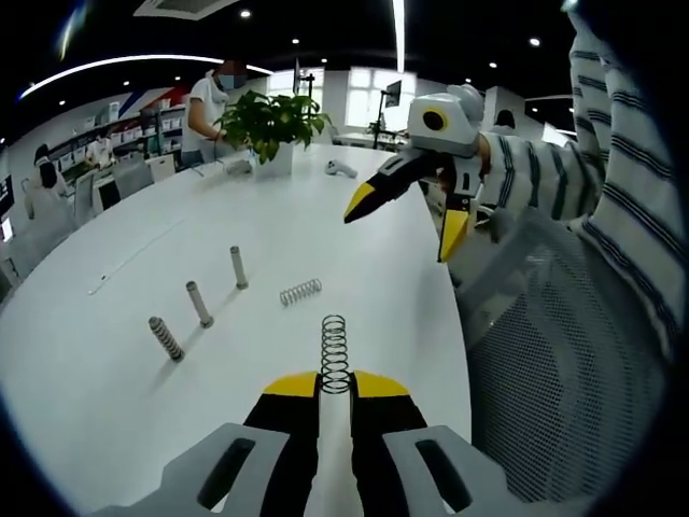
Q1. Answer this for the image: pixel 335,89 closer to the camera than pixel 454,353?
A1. No.

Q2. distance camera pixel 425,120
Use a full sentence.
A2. The distance from the camera to pixel 425,120 is 7 inches.

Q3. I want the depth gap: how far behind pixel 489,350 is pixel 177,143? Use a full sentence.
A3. With pixel 489,350 set to zero depth, pixel 177,143 sits at 142 inches.

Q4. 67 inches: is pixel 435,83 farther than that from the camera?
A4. Yes.

